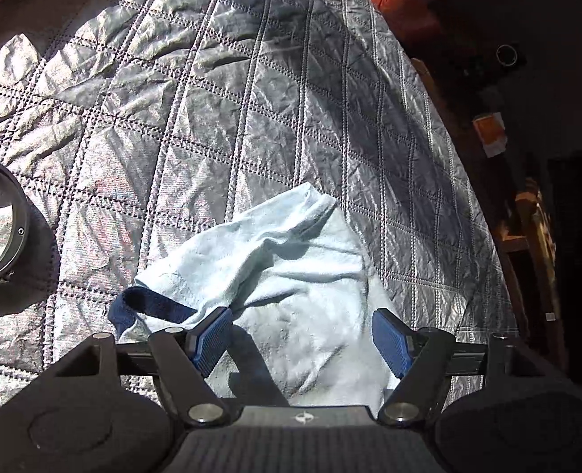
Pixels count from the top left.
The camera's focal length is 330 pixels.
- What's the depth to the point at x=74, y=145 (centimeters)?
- About 15.5 centimeters.
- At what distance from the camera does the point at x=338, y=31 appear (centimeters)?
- Roughly 30.6 centimeters.
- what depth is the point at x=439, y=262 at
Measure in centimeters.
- The point at x=439, y=262 sits about 34.2 centimeters away.
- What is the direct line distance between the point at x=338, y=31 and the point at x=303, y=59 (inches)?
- Roughly 3.1 inches in a straight line.
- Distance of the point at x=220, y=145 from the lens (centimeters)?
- It's 21.1 centimeters away.
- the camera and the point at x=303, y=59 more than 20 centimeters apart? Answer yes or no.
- Yes.
